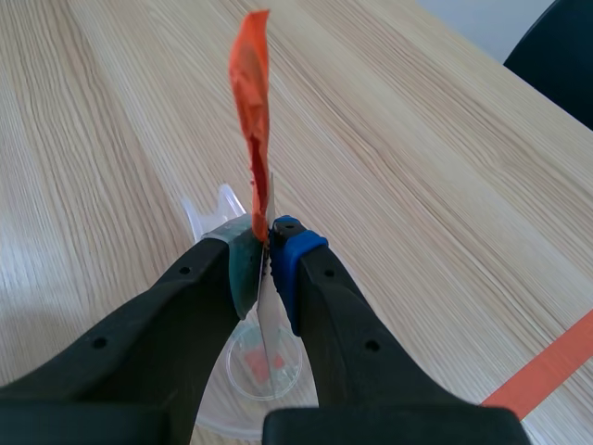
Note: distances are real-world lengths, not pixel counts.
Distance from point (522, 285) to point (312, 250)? 24.0 centimetres
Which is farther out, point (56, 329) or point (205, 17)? Point (205, 17)
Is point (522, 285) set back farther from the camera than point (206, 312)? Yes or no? Yes
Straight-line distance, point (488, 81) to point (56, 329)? 46.4 centimetres
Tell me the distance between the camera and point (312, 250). 10.0 centimetres
